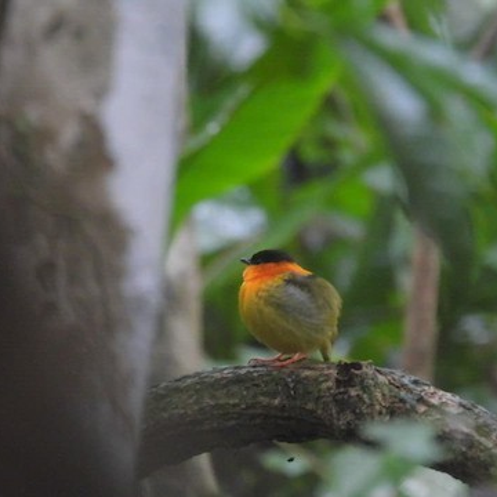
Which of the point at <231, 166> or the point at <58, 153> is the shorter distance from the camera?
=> the point at <58, 153>
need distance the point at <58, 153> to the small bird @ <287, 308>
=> 0.9ft
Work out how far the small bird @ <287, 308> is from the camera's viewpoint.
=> 4.6ft
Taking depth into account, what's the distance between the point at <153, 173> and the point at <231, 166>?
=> 2.3ft
